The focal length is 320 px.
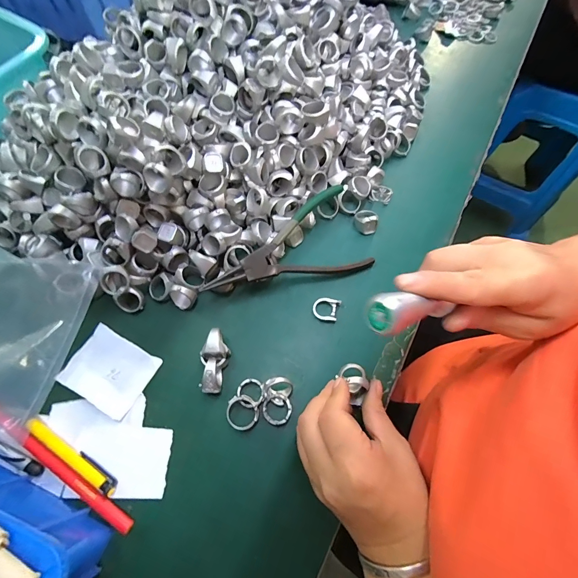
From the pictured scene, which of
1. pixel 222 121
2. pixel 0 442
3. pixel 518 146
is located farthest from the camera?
pixel 518 146

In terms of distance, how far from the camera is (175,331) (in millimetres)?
296

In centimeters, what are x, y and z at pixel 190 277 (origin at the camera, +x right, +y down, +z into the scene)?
(-9.8, -1.1, 31.4)

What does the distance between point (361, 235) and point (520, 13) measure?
471mm

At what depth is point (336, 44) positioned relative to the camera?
364mm

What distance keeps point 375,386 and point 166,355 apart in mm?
184

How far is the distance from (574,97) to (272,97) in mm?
853

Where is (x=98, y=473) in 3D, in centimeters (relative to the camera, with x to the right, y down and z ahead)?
(-14.6, 14.1, 24.3)

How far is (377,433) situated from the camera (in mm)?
229

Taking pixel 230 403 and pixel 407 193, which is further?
pixel 407 193

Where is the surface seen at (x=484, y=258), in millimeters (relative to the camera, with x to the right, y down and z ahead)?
(122, -19, 197)

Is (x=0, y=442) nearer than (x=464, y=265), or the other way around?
(x=464, y=265)

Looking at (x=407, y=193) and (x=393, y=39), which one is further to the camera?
(x=393, y=39)

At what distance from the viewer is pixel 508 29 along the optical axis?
1.557 ft

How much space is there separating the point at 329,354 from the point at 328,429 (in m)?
0.086

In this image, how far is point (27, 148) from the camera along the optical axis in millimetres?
303

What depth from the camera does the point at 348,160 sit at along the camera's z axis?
0.362 m

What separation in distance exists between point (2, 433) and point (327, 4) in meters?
0.537

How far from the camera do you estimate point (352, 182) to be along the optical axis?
339 mm

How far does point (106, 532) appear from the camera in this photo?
226 mm

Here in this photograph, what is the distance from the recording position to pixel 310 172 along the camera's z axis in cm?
33.5

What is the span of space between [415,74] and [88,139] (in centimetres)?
39.4

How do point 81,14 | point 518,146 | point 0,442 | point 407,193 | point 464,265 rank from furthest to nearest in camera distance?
point 518,146, point 81,14, point 407,193, point 0,442, point 464,265
